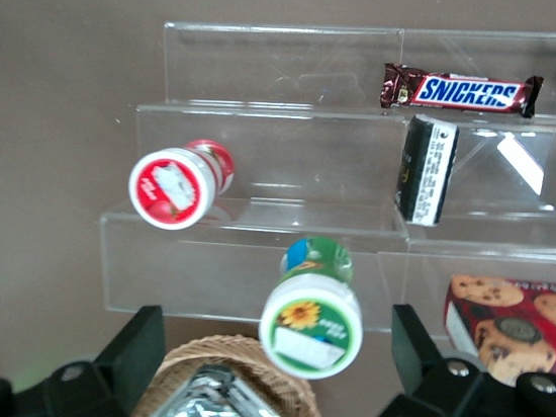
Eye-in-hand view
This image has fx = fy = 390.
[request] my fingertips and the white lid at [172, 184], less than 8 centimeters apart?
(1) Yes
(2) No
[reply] (2) No
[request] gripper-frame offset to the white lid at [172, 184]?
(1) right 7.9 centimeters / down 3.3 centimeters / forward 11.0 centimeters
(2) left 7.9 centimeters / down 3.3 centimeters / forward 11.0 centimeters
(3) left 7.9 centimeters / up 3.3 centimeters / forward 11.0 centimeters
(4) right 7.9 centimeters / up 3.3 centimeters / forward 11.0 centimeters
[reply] (3) left 7.9 centimeters / up 3.3 centimeters / forward 11.0 centimeters
